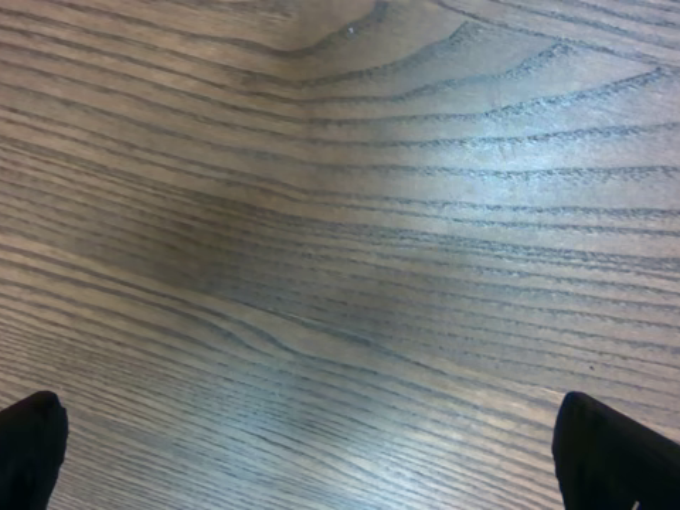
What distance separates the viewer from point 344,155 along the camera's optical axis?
0.17m

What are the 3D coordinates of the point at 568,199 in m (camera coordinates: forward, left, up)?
(0.173, -0.082, 0.020)

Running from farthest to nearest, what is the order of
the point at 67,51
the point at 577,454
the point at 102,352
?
the point at 102,352, the point at 67,51, the point at 577,454

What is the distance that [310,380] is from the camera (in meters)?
0.19

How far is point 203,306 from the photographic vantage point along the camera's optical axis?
18.7cm

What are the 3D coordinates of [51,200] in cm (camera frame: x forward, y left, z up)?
(18.2, 12.0, 2.3)

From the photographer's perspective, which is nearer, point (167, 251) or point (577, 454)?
point (577, 454)

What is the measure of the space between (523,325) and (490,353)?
17 mm

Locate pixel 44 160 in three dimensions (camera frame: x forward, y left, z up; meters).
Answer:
(0.179, 0.121, 0.039)

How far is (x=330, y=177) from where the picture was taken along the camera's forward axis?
175mm

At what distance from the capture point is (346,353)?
0.19 metres

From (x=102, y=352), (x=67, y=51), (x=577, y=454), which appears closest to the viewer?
(x=577, y=454)

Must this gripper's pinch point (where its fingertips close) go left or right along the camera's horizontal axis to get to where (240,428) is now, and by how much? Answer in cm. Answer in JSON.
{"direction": "left", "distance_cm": 3.5}

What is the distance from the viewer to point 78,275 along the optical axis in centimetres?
18.7

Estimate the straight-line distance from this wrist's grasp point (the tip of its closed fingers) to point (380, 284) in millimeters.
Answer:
93

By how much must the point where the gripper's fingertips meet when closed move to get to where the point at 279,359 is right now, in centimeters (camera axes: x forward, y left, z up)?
(9.5, 1.7, -0.9)

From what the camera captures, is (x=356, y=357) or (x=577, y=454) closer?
(x=577, y=454)

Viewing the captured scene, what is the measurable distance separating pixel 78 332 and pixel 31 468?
12.7 centimetres

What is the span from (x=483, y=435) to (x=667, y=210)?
109 millimetres

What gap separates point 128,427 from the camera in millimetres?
200

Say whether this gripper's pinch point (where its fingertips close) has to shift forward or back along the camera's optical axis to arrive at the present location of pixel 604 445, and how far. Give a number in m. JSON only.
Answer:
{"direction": "back", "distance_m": 0.018}

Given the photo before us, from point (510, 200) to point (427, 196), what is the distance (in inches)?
1.19

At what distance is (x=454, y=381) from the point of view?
0.616 ft

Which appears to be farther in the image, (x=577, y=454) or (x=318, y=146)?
(x=318, y=146)

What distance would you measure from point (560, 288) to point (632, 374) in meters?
0.04

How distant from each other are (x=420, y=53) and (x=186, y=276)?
124mm

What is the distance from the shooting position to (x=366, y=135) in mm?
172
